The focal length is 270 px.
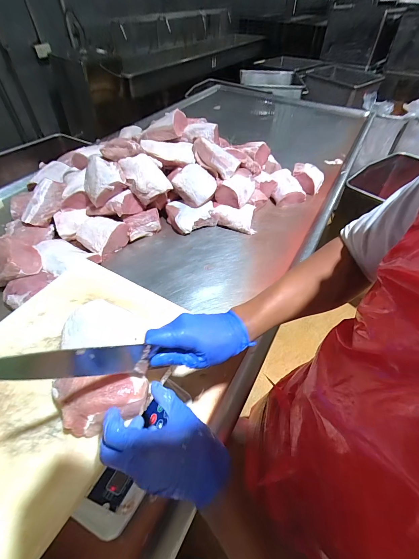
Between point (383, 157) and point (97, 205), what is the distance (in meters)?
1.94

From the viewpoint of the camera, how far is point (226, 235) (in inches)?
35.53

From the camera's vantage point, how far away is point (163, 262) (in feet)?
2.66

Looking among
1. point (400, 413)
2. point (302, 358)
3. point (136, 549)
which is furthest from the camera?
point (302, 358)

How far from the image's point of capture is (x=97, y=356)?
0.909ft

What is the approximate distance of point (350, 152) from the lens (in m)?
1.33

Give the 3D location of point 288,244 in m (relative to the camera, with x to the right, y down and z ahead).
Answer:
(0.263, -0.118, 0.883)

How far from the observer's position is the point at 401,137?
1.81 meters

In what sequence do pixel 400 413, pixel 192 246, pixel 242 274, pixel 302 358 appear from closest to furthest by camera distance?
pixel 400 413 → pixel 242 274 → pixel 192 246 → pixel 302 358

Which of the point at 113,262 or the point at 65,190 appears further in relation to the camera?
the point at 65,190

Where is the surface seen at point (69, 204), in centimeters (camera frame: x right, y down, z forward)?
(-45.3, -24.2, 86.0)

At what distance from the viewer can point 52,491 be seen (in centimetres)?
31.2

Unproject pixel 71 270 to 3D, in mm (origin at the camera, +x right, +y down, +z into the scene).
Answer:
(-284, -18, 547)

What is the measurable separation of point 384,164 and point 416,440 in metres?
1.97

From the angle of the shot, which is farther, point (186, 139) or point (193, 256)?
point (186, 139)

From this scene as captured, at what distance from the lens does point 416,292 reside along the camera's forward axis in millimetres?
193

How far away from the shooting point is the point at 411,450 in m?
0.15

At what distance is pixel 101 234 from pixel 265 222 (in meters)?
0.55

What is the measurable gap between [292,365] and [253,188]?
1.02 meters

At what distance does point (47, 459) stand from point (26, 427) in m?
0.06

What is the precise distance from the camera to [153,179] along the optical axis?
0.83 m

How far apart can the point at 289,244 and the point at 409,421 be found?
76.4cm

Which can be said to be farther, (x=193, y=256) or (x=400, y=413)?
(x=193, y=256)
